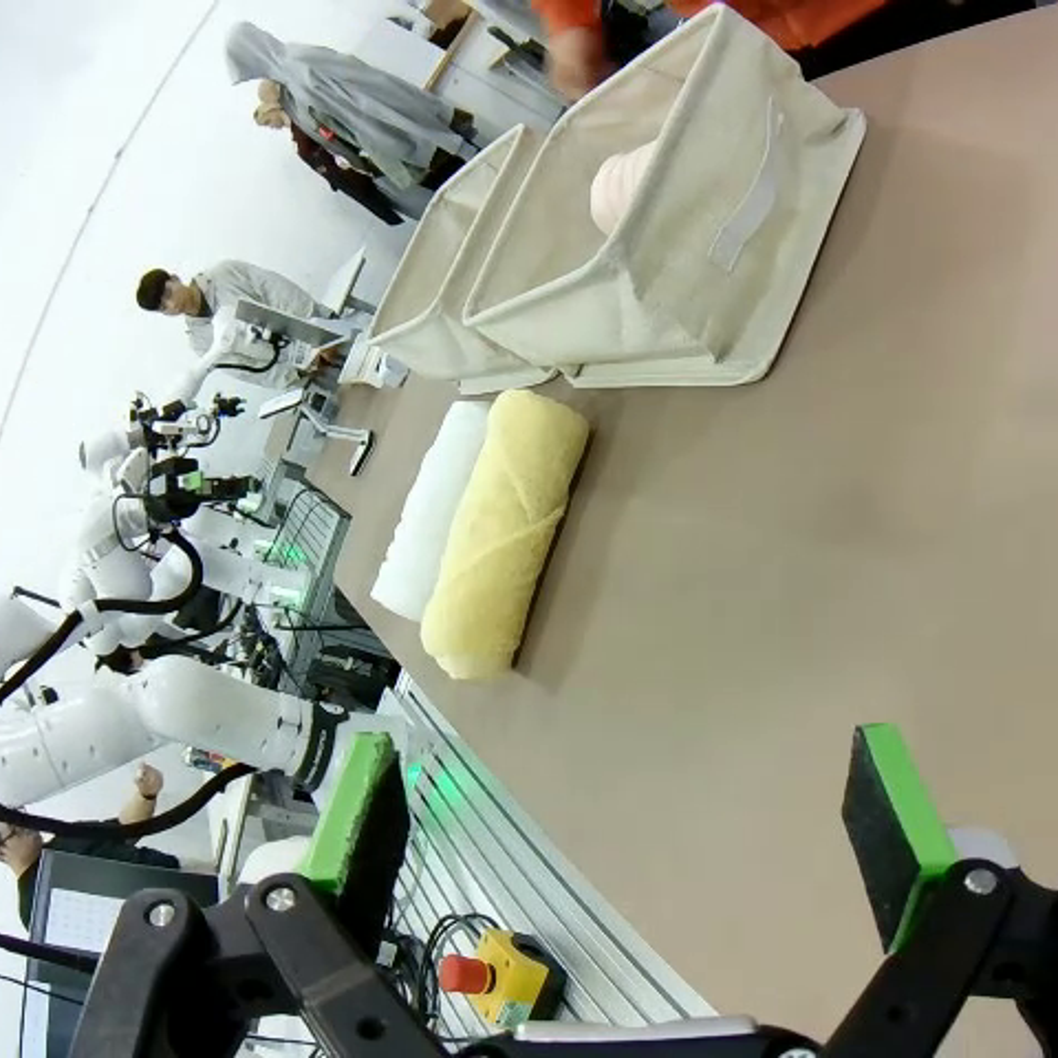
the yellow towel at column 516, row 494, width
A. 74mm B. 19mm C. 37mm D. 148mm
A
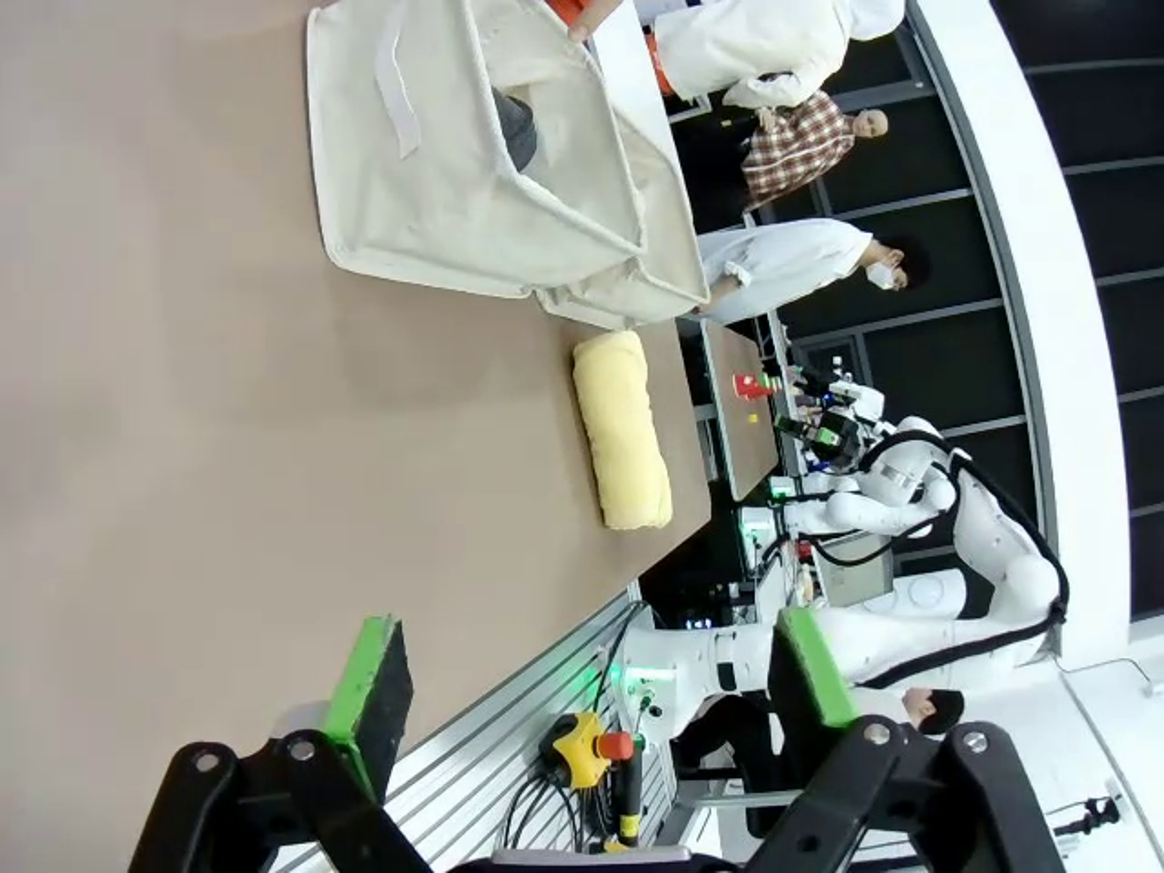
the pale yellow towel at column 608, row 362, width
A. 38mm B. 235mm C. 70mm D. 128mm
C
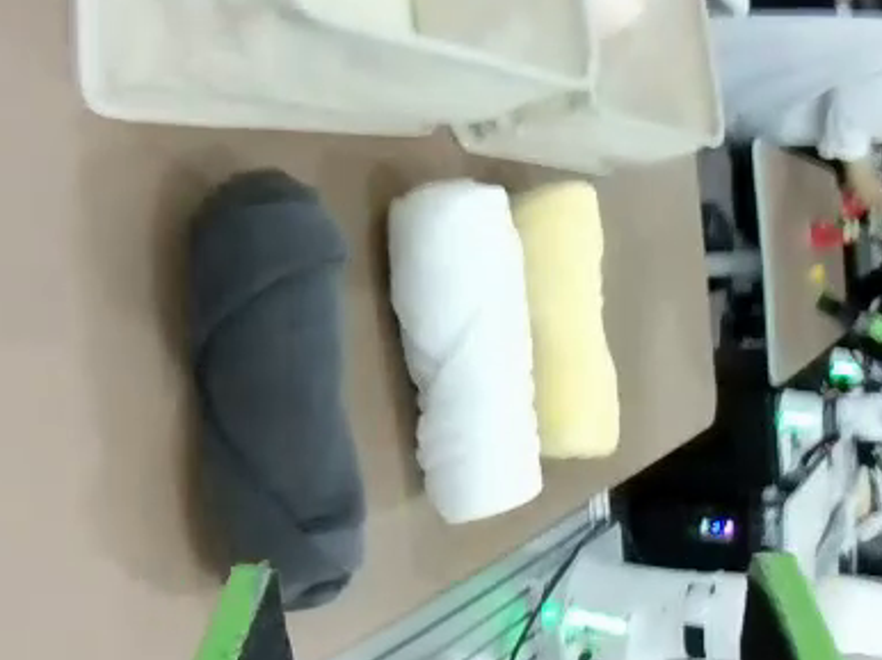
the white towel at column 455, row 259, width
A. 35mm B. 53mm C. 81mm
C
